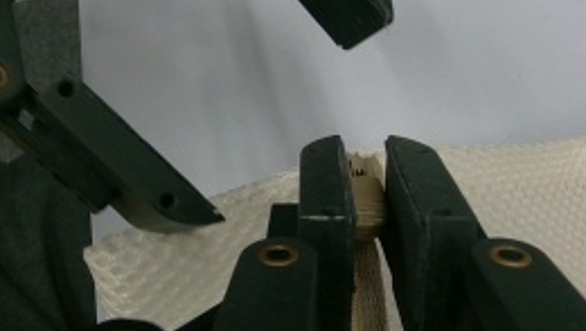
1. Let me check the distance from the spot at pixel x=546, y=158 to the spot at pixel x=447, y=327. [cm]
~13.2 cm.
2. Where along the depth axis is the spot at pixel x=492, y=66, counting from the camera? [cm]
~20.1 cm.
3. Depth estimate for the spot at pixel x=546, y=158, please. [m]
~0.182 m.
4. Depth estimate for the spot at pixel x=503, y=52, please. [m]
~0.204 m.
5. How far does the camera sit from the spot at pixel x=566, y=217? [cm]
~18.0 cm.
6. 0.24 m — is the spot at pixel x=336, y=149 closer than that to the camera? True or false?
True.
